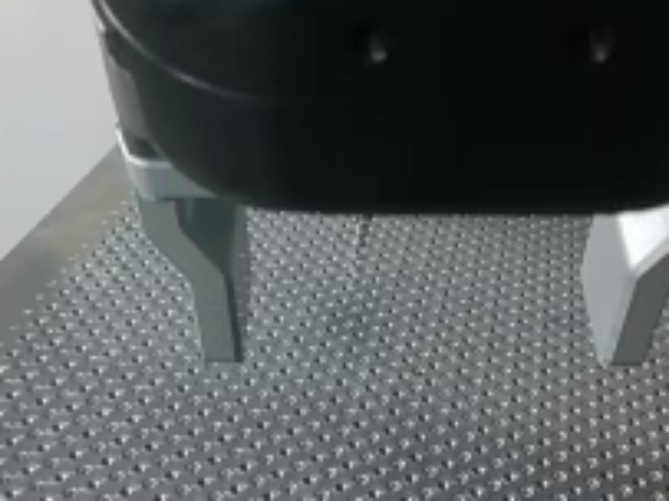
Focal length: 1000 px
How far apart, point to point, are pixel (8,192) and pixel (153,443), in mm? 1282 mm
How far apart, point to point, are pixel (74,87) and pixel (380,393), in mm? 1130 mm
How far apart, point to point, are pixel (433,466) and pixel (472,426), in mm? 50 mm
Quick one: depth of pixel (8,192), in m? 1.790 m
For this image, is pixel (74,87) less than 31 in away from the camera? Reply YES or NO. NO
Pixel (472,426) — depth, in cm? 65.8 cm
